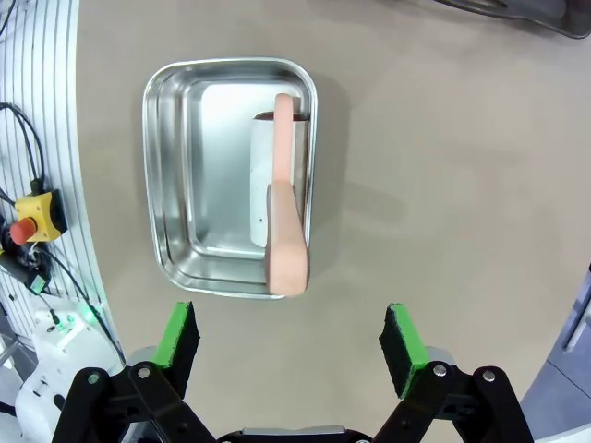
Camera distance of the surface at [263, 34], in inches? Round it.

10 inches

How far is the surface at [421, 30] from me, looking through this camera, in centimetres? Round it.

23 centimetres

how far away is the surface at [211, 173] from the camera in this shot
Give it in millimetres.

293 millimetres

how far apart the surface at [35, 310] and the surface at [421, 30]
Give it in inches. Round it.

34 inches

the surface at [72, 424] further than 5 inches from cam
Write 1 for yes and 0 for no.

0

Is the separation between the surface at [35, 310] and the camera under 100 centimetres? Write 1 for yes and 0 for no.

1

